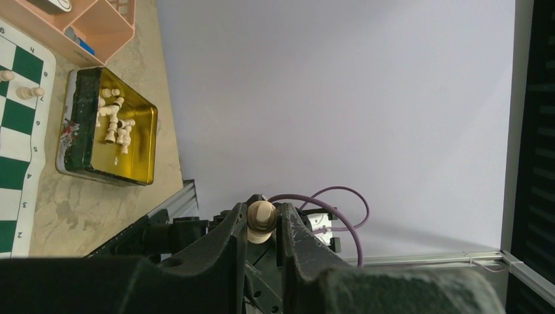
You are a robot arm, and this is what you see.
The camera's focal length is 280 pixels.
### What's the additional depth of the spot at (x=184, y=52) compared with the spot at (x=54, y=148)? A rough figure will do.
~39 cm

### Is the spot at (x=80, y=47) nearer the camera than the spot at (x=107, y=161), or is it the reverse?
The spot at (x=80, y=47)

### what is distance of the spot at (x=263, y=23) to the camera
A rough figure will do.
~76 cm

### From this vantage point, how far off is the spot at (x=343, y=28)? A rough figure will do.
~75 cm

